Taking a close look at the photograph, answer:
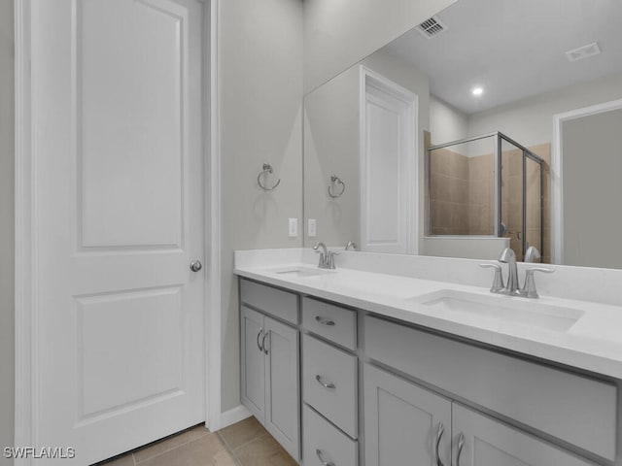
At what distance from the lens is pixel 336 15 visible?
180cm

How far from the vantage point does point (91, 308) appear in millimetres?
1404

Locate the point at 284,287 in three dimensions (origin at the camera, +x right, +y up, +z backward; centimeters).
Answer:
(-12, -24, -133)

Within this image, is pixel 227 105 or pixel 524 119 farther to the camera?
pixel 227 105

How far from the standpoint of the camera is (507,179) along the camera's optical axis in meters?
1.14

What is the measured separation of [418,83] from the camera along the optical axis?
1.40m

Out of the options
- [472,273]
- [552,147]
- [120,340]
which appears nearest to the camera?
[552,147]

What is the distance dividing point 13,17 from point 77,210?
783 mm

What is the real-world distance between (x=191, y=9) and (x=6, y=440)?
2152mm

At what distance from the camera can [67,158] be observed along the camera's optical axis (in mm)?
1346

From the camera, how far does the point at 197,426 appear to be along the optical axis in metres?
1.70

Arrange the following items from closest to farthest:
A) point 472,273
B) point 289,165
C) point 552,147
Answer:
point 552,147 < point 472,273 < point 289,165

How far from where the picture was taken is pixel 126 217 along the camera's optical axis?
148 cm

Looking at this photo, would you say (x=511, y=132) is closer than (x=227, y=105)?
Yes

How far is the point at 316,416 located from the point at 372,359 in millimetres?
413

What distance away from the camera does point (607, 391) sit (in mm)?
548

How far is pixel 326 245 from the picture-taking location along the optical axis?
74.7 inches

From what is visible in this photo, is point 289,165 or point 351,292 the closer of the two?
point 351,292

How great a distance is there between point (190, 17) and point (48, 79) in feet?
2.52

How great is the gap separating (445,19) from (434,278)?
1.10 meters

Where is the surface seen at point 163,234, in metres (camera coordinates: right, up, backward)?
(-0.75, -0.01, -1.58)

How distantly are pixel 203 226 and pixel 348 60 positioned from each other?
125 cm

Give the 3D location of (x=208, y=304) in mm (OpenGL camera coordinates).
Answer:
(-561, -391, -1682)
